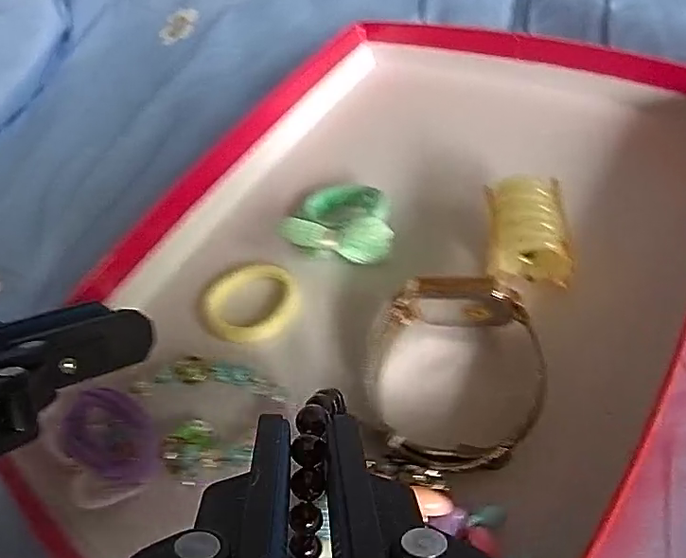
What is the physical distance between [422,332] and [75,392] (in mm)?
139

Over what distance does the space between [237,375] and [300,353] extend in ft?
0.080

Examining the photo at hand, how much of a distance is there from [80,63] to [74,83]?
0.045 m

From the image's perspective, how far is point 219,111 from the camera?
14.92 inches

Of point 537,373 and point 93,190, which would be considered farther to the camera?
point 93,190

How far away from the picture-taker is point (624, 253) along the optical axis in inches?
7.48

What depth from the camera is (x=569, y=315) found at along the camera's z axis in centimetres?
18.2

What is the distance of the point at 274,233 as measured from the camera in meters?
0.254

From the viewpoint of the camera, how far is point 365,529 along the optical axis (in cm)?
8.2

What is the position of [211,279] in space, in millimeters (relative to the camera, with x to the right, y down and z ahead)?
(-57, 0, 247)

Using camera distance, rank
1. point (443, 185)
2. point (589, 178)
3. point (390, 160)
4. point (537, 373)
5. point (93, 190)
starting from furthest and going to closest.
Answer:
1. point (93, 190)
2. point (390, 160)
3. point (443, 185)
4. point (589, 178)
5. point (537, 373)

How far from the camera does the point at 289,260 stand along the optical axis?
9.45 inches

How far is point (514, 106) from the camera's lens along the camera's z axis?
26.1 cm

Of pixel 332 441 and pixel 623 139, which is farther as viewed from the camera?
pixel 623 139

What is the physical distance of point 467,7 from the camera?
0.358 meters

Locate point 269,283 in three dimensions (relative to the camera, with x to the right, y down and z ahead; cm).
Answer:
(-3.0, 0.2, 23.5)

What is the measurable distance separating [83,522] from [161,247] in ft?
0.407

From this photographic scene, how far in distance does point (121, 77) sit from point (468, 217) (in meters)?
0.414

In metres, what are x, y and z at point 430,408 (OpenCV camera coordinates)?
(0.027, 0.040, 0.178)

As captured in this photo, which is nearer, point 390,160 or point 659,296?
point 659,296

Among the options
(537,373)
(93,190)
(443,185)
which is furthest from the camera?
(93,190)

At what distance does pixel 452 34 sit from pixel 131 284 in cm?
19.9

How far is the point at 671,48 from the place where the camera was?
0.797 feet
